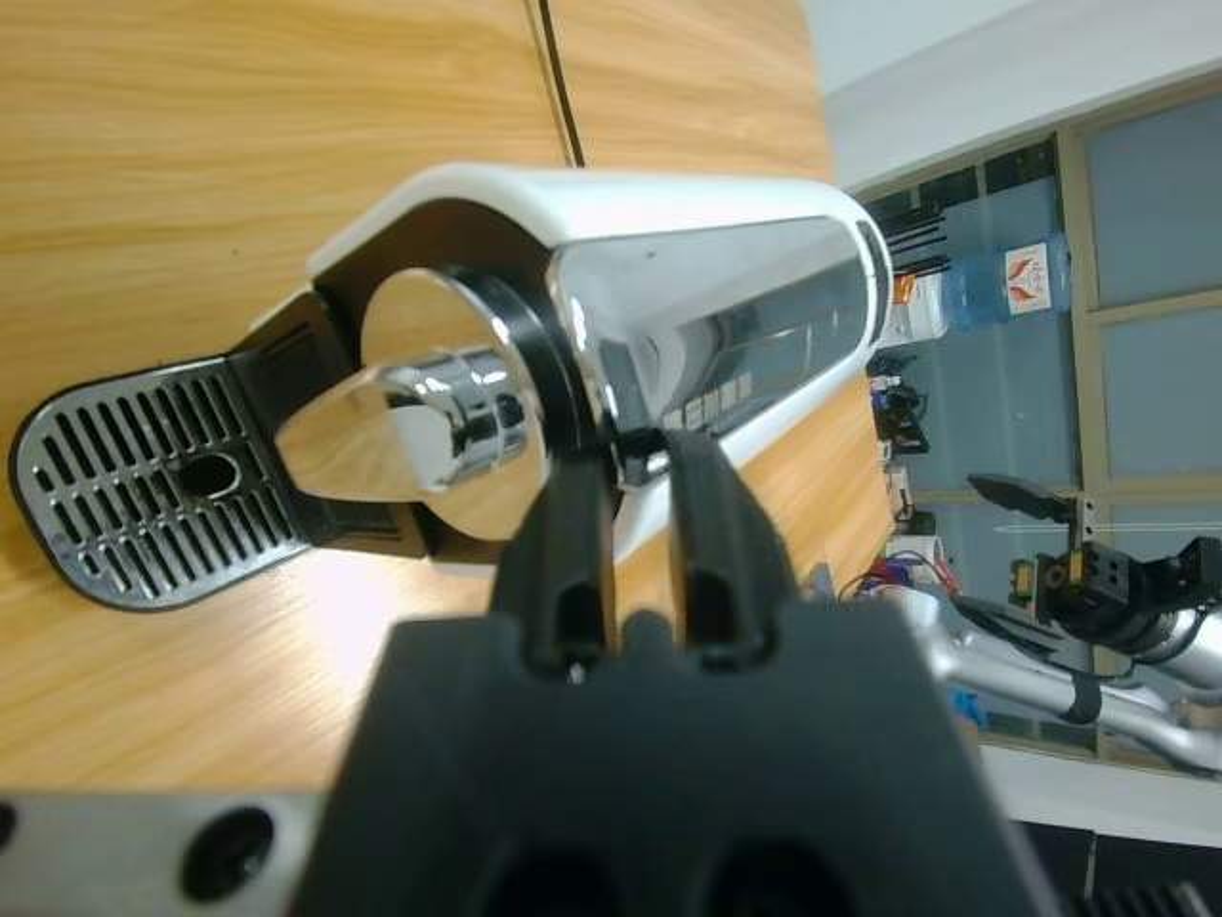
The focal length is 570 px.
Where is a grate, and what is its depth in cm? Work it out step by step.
Pixel: (155, 501)
Opposite edges: (100, 382), (201, 596)
Span in the image = √((201 - 100)² + (596 - 382)²) = 237 px
Physical span ≈ 8.1 cm
Depth = focal length × physical span / span in the image = 570 × 8.1 / 237 = 19.5 cm
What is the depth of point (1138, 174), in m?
1.824
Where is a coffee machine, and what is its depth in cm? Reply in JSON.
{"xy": [506, 319], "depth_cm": 11.3}
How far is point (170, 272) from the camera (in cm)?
22.5
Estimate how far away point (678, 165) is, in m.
0.512
